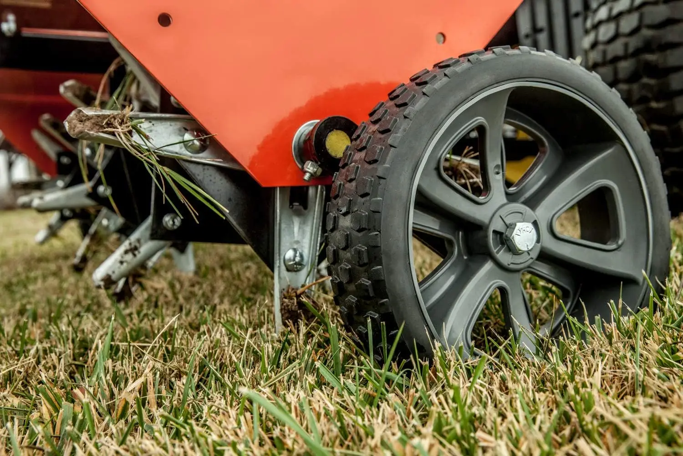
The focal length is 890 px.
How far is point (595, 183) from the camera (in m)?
0.608
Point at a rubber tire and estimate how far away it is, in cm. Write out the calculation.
Position in the image: (394, 172)
Edge pixels: (331, 262), (593, 74)
Span in pixels = √((593 − 331)² + (262 − 74)²) = 322 px
Actual span ≈ 19.1 cm
Distance from the camera = focal length × actual span / span in pixels = 890 × 19.1 / 322 = 52.8 cm
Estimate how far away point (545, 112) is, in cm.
60.8
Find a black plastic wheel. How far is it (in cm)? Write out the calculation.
Position in the image: (498, 211)
Edge pixels: (328, 244), (654, 157)
Span in pixels = √((654 − 328)² + (244 − 157)²) = 337 px
Actual span ≈ 21.5 cm
Distance from the camera = focal length × actual span / span in pixels = 890 × 21.5 / 337 = 56.8 cm
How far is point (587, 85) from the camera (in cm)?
58.4
